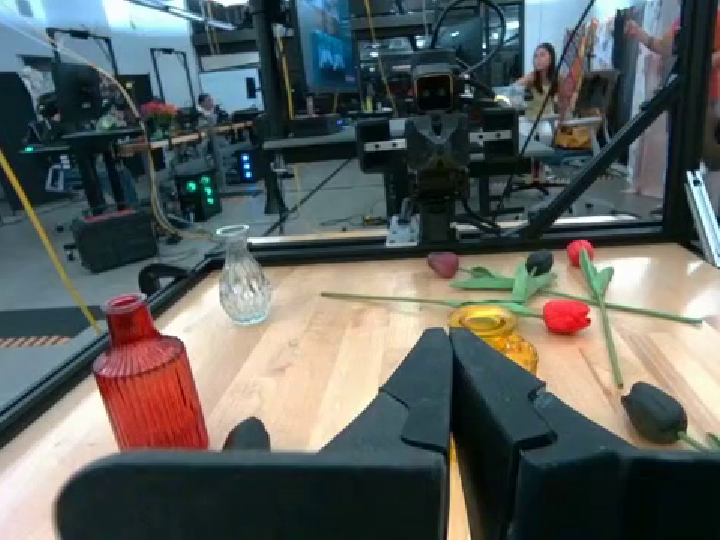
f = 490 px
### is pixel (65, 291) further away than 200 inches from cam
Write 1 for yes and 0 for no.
0

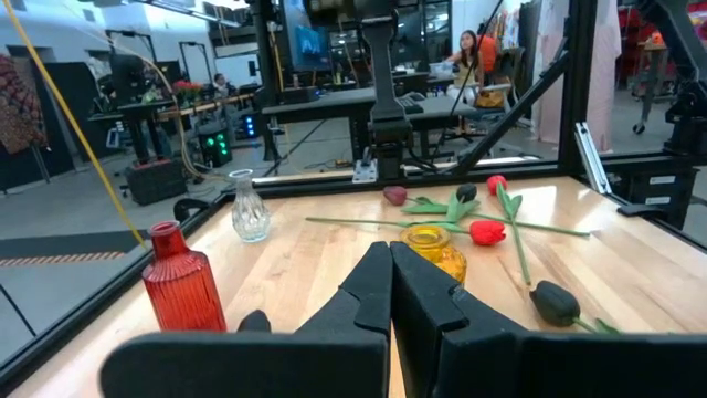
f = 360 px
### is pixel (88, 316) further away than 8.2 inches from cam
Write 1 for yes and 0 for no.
1

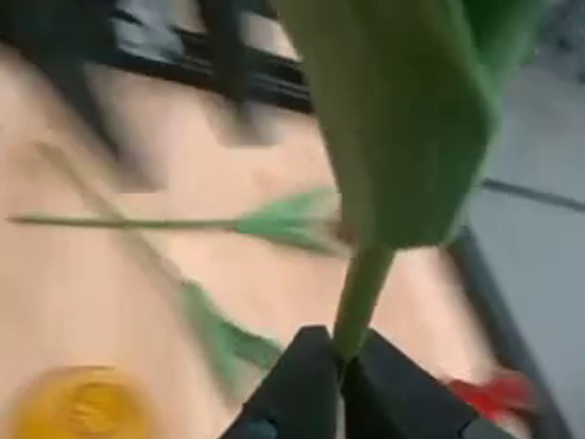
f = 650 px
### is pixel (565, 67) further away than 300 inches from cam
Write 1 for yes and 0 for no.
0

